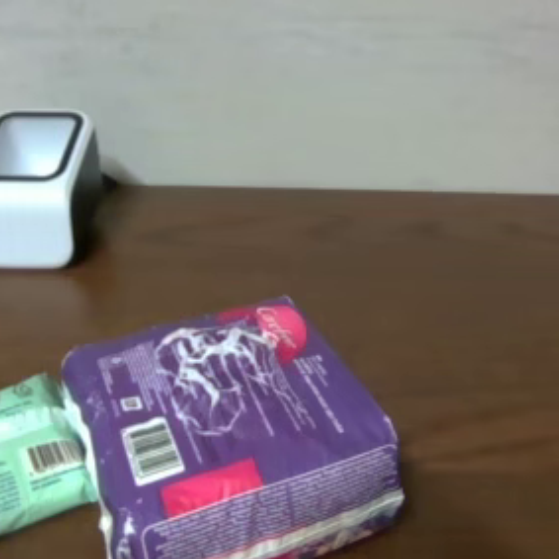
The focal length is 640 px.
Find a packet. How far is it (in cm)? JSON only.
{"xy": [4, 429], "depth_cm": 29.0}
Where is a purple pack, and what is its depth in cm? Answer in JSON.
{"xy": [241, 443], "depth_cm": 25.4}
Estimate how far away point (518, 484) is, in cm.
31.0
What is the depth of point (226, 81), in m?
0.568
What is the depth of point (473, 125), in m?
0.584
